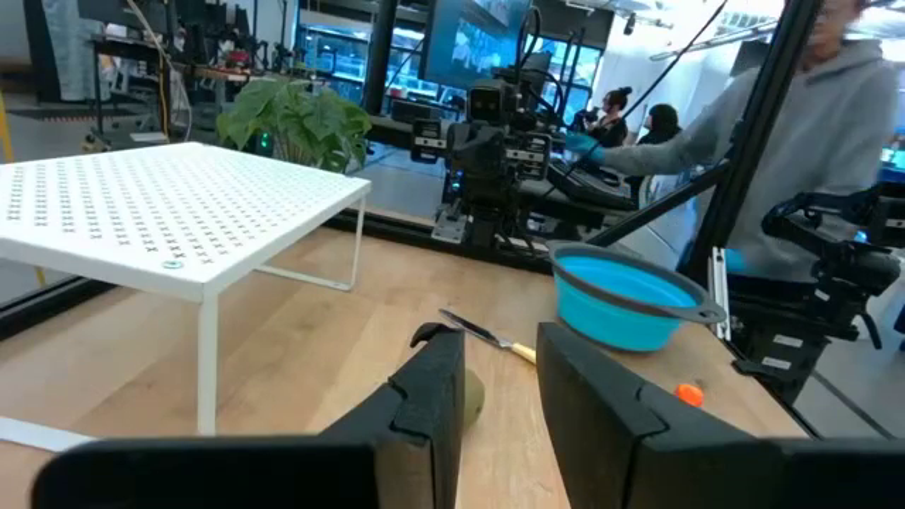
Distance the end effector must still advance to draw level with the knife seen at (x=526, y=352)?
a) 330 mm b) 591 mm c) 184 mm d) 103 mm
a)
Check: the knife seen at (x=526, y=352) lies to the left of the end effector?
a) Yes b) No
b)
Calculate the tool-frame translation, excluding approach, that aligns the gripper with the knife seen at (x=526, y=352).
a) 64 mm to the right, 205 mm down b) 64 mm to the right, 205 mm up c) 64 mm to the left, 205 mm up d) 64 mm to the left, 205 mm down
a)
